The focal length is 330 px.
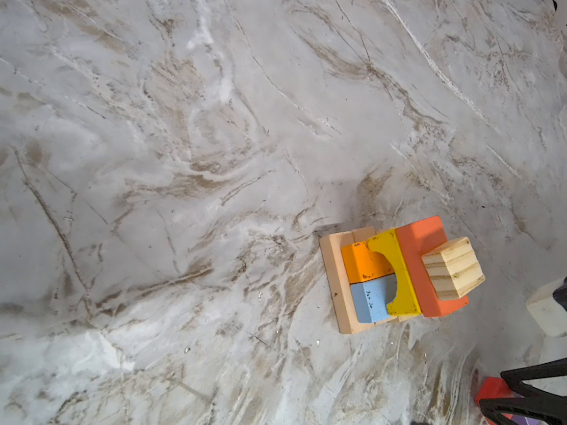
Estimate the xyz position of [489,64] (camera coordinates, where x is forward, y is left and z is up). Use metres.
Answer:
(0.500, -0.265, 0.176)

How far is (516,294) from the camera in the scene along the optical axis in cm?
39.6

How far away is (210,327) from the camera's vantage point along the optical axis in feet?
0.713

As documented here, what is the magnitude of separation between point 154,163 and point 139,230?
47mm

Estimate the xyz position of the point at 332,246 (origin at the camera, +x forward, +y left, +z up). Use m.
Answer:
(0.271, -0.038, -0.027)

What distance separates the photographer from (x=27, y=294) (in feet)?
0.562

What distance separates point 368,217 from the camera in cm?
31.8

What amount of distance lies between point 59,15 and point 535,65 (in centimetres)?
62.2

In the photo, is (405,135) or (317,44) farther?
(405,135)

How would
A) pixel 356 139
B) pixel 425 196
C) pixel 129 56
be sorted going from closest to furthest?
pixel 129 56 → pixel 356 139 → pixel 425 196

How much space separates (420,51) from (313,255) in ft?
0.942

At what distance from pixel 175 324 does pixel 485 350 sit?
313mm

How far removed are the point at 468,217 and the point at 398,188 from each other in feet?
0.332

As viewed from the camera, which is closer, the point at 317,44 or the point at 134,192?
the point at 134,192

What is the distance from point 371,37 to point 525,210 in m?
0.271

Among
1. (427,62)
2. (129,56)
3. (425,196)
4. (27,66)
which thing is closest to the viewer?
(27,66)

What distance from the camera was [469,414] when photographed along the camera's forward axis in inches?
12.23

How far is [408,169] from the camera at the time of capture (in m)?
0.363

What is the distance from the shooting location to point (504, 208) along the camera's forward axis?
0.429m

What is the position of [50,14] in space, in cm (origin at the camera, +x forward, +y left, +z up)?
(22.7, 15.9, 12.4)

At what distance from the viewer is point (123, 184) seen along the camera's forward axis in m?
0.217

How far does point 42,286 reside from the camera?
176 mm
